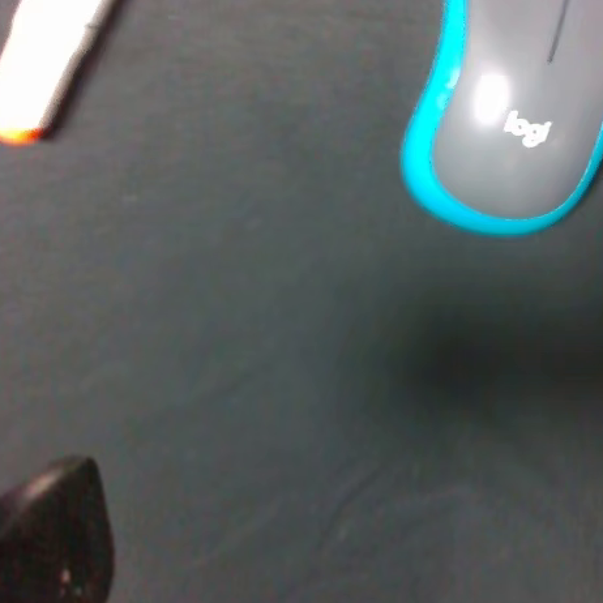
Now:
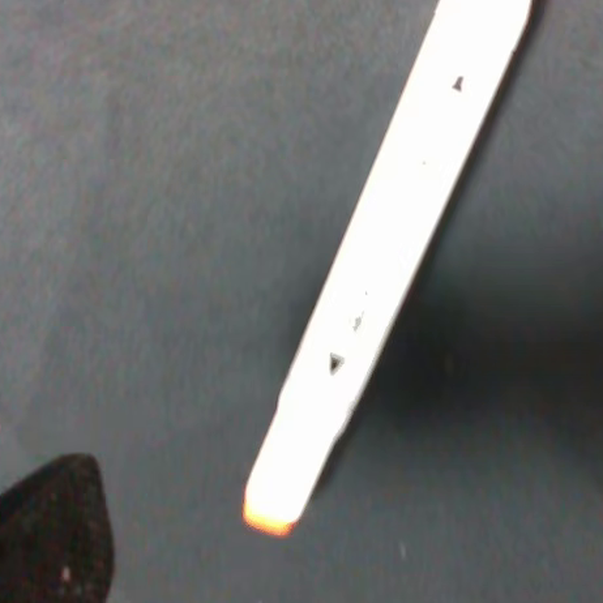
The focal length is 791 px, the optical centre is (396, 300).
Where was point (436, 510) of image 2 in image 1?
[170, 178]
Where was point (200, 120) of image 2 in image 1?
out of view
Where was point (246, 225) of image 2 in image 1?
out of view
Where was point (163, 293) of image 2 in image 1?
out of view
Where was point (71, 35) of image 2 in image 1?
out of view
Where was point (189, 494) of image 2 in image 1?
out of view
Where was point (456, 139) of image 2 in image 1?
out of view
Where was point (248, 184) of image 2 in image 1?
out of view
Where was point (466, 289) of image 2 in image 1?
out of view
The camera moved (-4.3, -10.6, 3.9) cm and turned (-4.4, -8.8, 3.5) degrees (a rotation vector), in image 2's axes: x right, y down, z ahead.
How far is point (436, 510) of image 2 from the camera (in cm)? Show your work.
In image 1: (170, 178)
Lens distortion: small
Corrected for the turn = (170, 178) rotated by (4.4, 8.8, -3.5) degrees = (286, 130)
Parallax in y = 130 − 510 = -380 px
Pixels from centre = 130 − 300 = -170 px
Depth = (focal length × move down − pixels from centre × move ahead) / parallax = (791 × (-10.6) − (-170) × 3.9) / (-380) = (-8384.6 − (-663)) / (-380) = -7721.6 / (-380) = 20.3 cm
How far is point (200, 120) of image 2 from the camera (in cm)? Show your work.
In image 1: out of view, so can't triangulate
Depth by eye ≈ 17.3 cm
